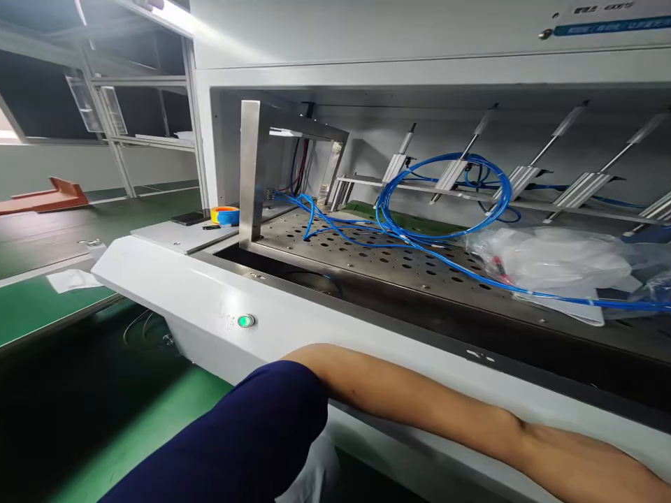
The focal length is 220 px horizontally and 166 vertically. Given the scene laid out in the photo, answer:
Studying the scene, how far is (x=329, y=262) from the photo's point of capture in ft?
1.689

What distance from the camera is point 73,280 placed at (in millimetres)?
535

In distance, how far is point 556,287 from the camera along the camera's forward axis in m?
0.510

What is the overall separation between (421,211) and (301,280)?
69.6 centimetres

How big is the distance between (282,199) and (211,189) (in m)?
0.377

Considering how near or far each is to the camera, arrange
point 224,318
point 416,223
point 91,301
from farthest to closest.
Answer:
1. point 416,223
2. point 91,301
3. point 224,318

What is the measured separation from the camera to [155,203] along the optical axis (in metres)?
1.472

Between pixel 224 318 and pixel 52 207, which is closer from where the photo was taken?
pixel 224 318

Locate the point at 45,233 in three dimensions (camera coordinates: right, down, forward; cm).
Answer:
(-129.2, -10.7, 69.9)

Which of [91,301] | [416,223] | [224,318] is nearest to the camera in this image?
[224,318]

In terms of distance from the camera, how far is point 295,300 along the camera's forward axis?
16.12 inches

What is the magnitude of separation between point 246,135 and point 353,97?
0.636 m

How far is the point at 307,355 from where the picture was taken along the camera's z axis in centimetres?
29.5

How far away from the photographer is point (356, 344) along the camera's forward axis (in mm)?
354

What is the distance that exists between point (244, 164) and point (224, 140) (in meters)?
0.339

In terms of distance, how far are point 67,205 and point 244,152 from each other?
4.973ft

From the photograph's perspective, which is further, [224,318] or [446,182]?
[446,182]

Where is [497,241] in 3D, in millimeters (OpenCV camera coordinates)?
(402, -34, 686)

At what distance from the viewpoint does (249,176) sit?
1.395 feet

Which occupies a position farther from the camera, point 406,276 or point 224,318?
point 406,276

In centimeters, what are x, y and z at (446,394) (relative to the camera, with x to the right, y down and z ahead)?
(12.2, 21.7, 29.1)

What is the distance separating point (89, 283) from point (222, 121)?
2.581 feet

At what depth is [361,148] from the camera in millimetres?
1010
